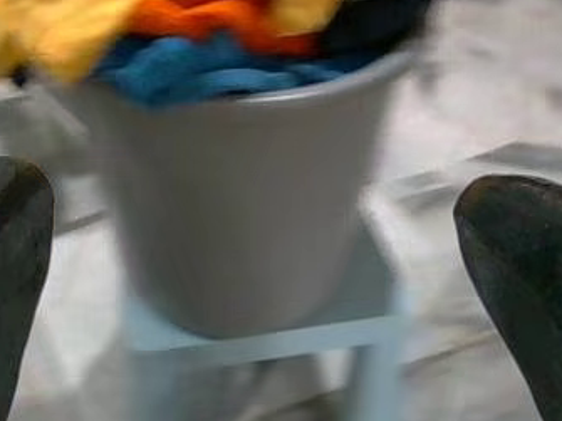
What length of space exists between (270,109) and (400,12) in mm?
137

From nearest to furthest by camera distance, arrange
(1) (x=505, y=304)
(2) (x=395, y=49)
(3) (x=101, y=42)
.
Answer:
(1) (x=505, y=304) < (3) (x=101, y=42) < (2) (x=395, y=49)

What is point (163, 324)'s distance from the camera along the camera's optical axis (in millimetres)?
689

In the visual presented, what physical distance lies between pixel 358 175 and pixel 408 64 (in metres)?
0.108

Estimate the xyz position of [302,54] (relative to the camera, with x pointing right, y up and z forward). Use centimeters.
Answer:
(1.6, 11.7, 50.8)

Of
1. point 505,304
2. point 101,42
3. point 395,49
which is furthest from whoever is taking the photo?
point 395,49

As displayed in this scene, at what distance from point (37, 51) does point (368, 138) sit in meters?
0.251

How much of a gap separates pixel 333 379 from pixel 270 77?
0.633 meters

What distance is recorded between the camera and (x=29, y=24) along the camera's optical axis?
16.83 inches

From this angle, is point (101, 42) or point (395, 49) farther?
point (395, 49)

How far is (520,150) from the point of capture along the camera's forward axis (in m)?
1.393

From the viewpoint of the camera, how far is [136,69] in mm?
390

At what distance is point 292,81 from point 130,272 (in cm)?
29.2

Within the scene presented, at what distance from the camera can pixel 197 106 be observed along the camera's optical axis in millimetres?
429

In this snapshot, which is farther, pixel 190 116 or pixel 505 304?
pixel 190 116

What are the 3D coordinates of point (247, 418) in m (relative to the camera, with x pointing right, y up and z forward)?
(-0.046, -0.278, 0.938)

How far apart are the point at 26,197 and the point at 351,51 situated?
1.491 ft

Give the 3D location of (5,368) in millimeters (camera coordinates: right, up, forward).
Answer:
(-34, -19, 84)

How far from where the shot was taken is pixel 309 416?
94.7cm

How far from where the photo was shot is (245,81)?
1.420ft

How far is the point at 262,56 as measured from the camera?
0.472m

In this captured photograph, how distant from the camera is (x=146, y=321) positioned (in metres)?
0.691
